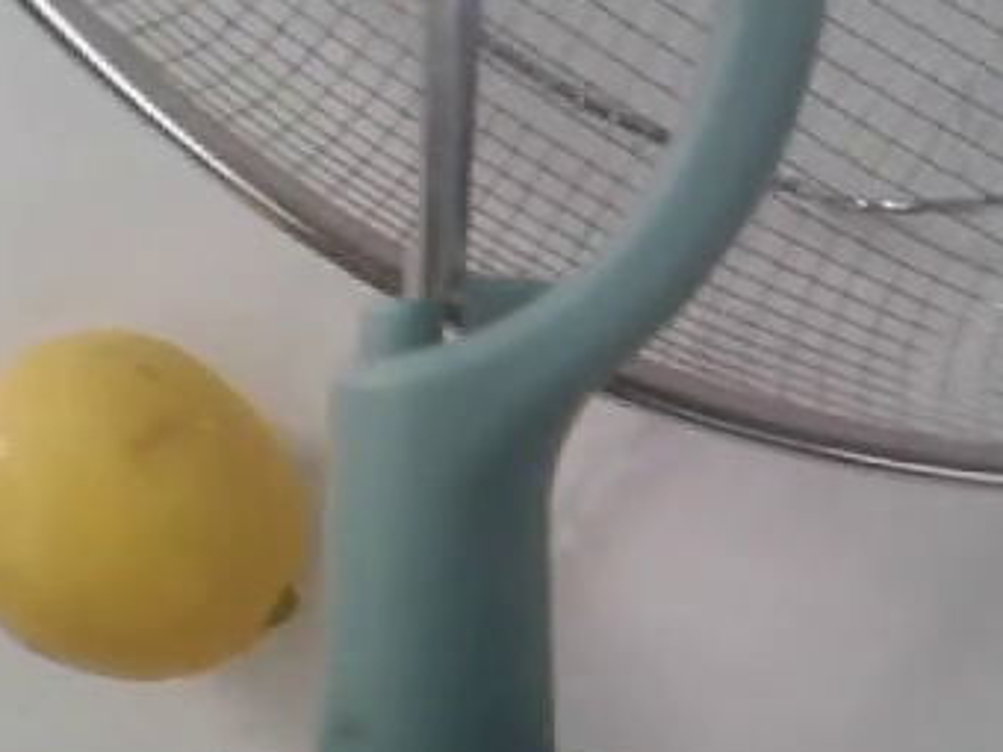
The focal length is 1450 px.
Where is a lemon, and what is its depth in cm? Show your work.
Location: (113, 488)
Edge pixels: (5, 626), (238, 392)
Span in pixels = √((238 - 5)² + (626 - 392)²) = 330 px
Actual span ≈ 5.7 cm
Depth = focal length · actual span / span in pixels = 1450 · 5.7 / 330 = 25.0 cm
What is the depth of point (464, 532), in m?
0.11
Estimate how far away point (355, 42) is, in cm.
26.5
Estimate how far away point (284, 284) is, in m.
0.28
